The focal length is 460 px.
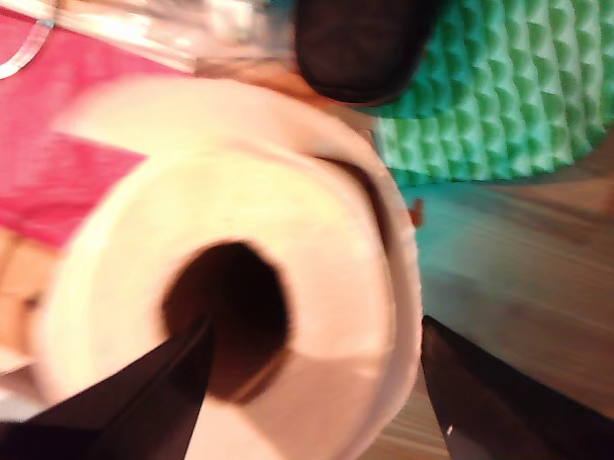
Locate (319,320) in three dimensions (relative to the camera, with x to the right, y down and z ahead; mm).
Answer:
(3, 24, 122)

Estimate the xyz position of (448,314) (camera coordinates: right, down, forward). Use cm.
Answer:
(10.4, 6.2, 33.5)

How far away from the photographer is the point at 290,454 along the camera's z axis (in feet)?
0.417

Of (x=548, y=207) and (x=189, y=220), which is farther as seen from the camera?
(x=548, y=207)

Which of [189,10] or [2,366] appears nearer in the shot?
[189,10]

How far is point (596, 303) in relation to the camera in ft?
1.059

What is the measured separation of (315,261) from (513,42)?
9.69 inches

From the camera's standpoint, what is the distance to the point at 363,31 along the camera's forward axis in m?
0.264

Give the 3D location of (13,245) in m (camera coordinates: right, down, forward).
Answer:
(-0.229, 0.012, 0.360)

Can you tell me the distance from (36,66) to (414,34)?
0.275 m

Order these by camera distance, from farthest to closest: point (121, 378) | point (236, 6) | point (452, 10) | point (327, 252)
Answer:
point (452, 10), point (236, 6), point (327, 252), point (121, 378)

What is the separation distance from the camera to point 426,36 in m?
0.272

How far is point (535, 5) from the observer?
27.7cm

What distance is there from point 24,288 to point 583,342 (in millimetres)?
422

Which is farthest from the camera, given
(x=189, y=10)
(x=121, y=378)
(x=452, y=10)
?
(x=189, y=10)

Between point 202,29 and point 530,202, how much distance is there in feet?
0.858

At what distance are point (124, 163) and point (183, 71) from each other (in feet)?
0.263

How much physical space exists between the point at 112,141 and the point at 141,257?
0.248 meters

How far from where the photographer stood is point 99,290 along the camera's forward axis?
12.8 cm

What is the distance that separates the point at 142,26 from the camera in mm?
335

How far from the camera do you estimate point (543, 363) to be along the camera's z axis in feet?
1.088

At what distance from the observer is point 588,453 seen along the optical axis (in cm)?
6.5

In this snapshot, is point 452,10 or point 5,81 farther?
point 5,81
